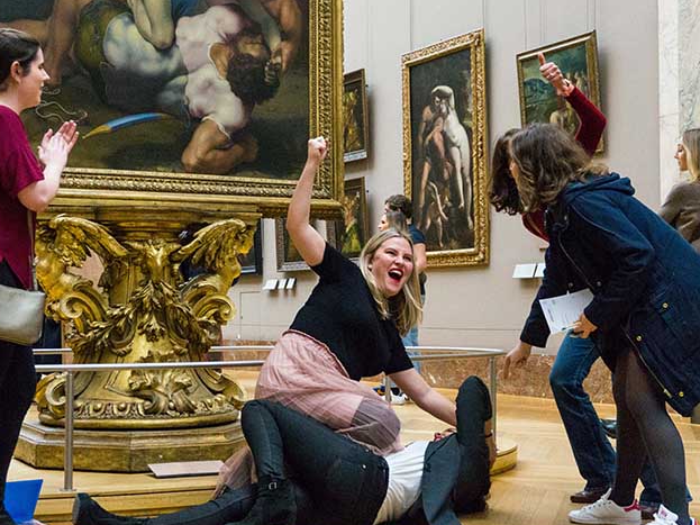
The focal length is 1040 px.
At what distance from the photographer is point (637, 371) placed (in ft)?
12.6

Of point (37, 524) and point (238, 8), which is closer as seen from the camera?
point (37, 524)

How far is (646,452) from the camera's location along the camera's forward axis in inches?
160

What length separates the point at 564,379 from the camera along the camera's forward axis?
4.64 m

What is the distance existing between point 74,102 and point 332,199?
1610 millimetres

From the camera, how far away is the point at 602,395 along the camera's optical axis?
9174 millimetres

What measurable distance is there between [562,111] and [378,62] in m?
3.52

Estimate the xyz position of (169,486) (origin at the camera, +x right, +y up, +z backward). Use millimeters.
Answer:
(-781, -966, -4455)

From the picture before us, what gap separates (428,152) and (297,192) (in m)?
7.64

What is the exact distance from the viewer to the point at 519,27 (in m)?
10.5

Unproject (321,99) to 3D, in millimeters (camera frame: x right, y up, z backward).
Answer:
(-167, 963, -6141)

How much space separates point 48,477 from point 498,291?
6.71m

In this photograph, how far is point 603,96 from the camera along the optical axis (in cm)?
953

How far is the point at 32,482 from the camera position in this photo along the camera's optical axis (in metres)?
3.92

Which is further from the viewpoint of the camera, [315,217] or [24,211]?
[315,217]

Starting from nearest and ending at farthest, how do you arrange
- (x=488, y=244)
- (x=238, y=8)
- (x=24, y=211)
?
1. (x=24, y=211)
2. (x=238, y=8)
3. (x=488, y=244)

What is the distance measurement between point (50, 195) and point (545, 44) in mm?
7496

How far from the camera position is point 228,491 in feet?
13.0

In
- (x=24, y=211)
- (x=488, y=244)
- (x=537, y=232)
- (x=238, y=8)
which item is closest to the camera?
(x=24, y=211)

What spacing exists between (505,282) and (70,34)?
631 cm

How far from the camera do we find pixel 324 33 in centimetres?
622

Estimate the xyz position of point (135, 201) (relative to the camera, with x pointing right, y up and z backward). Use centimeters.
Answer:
(-112, 32, -535)
